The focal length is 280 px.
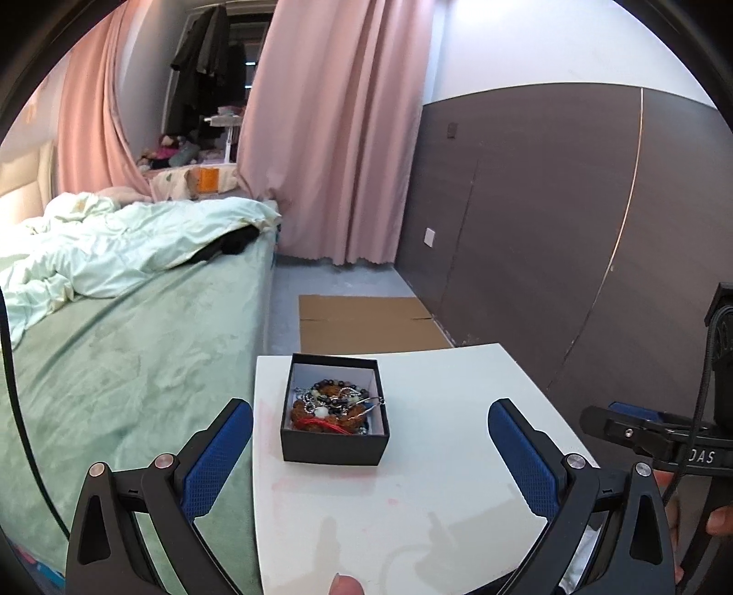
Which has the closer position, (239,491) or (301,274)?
(239,491)

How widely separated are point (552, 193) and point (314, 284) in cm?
125.1

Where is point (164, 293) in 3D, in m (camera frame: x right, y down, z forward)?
(-0.426, -0.052, 0.476)

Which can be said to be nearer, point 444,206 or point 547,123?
point 547,123

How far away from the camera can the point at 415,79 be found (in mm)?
1187

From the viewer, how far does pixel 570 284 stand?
64.2 centimetres

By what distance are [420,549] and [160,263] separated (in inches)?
28.89

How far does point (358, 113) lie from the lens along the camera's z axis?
1.23 metres

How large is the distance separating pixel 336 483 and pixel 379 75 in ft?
5.71

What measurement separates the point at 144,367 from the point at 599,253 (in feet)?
3.22

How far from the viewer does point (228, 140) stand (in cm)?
129.2

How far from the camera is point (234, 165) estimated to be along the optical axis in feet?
4.41

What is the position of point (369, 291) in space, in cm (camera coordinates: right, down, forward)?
(0.7, -14.8, 157.5)

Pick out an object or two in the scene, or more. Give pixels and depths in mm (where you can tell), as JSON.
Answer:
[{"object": "dark panelled wall", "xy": [549, 228], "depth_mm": 701}, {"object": "white table", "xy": [435, 480], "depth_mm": 259}, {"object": "green bed", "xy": [114, 365]}, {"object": "small open black box", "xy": [335, 442], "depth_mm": 240}]

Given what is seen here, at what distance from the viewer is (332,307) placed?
54.04 inches

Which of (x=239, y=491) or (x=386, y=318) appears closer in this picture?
(x=239, y=491)

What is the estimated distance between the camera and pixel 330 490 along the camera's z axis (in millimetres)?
236

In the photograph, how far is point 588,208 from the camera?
0.55 meters
